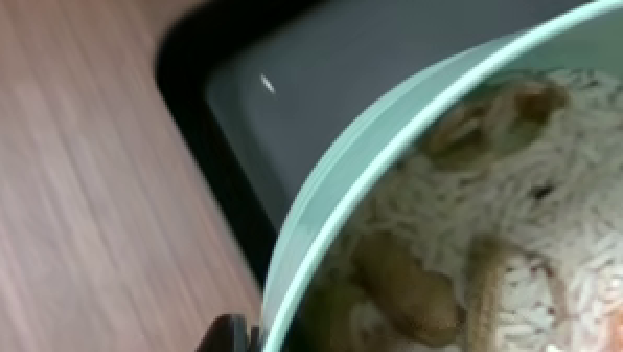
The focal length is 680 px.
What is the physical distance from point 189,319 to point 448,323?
205mm

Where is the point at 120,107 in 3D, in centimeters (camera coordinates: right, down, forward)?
(-9.5, -3.4, 33.0)

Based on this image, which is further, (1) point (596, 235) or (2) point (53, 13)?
(2) point (53, 13)

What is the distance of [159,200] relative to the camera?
317 mm

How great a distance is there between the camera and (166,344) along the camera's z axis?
303mm

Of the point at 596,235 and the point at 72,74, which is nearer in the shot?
the point at 596,235

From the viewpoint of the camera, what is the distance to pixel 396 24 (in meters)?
0.307

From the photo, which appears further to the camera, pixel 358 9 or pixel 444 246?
pixel 358 9

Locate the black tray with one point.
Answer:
[431, 26]

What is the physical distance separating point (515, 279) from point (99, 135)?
25.3cm

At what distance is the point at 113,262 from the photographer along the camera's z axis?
0.315 m

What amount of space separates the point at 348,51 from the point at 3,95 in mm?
183

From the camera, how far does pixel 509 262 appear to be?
121 millimetres

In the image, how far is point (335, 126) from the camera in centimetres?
30.3

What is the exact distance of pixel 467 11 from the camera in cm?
30.1

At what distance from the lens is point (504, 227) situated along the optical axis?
122mm

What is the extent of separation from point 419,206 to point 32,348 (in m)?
0.258

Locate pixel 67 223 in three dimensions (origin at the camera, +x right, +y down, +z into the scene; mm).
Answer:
(-118, 23, 323)
